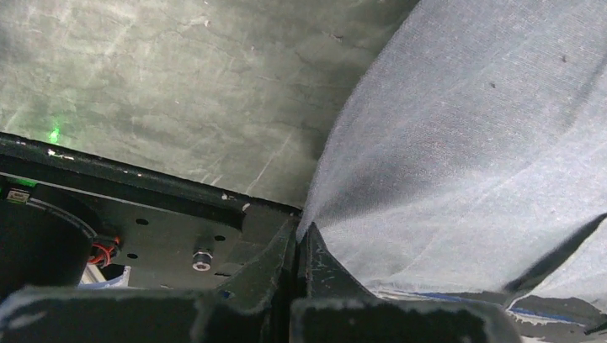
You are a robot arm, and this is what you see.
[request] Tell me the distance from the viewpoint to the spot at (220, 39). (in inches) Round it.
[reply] I'd estimate 5 in.
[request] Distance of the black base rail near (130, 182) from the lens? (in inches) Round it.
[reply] It's 7 in away.
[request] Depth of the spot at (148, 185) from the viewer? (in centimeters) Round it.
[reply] Looks like 18 cm.
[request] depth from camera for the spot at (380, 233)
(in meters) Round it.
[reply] I'd estimate 0.20 m.
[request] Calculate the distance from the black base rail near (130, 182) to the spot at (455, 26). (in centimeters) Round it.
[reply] It comes to 16 cm.
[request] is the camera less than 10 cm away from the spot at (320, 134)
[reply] No.
